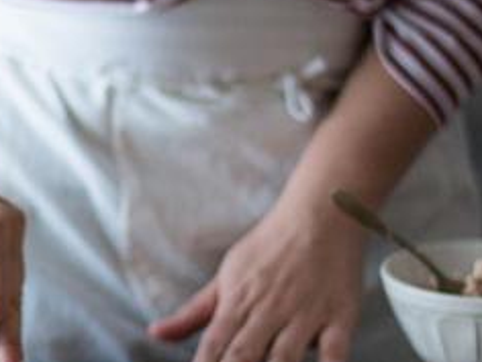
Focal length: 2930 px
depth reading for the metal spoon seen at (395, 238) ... 1.72 m
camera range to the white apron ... 1.84 m
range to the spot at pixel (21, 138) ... 1.86 m
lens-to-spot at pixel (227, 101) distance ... 1.85 m
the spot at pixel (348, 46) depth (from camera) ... 1.88 m
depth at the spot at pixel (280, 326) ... 1.74 m
